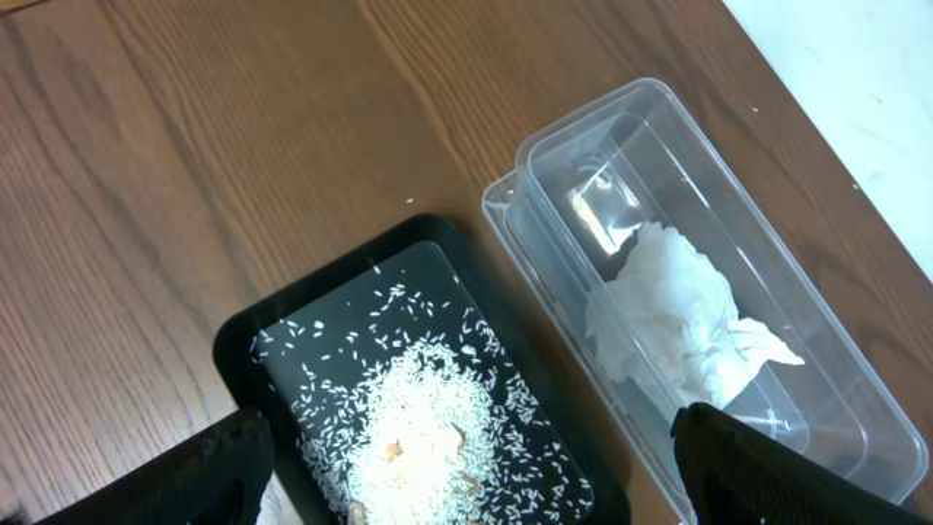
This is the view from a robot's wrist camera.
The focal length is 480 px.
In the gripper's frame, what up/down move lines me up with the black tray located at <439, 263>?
Down 9.9 cm.
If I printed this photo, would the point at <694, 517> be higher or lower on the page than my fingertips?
Lower.
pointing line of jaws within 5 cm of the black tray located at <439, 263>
No.
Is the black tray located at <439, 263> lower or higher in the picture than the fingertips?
Higher.
